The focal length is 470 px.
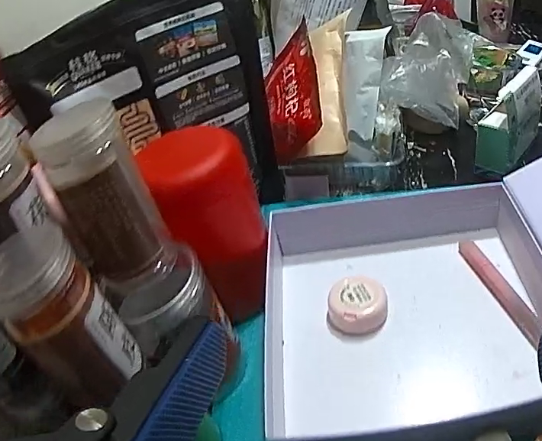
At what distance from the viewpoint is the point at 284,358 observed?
1.222 feet

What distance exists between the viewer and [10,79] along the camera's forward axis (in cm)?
35.2

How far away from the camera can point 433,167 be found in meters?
0.55

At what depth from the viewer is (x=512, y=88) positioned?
0.46 metres

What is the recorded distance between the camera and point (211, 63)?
1.385ft

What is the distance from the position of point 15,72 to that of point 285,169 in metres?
0.30

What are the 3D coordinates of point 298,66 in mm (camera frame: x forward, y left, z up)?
(493, -27, 167)

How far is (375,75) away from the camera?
1.606 ft

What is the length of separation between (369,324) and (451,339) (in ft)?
0.22

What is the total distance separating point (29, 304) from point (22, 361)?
7.3 cm

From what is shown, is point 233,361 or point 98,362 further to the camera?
point 233,361

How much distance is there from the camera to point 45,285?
0.22 metres

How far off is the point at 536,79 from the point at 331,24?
0.861 ft

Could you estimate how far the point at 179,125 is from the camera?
42.5cm

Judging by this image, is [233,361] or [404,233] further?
[404,233]

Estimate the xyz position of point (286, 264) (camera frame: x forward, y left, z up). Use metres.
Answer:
(0.456, -0.015, -0.042)

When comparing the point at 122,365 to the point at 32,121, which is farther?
the point at 32,121
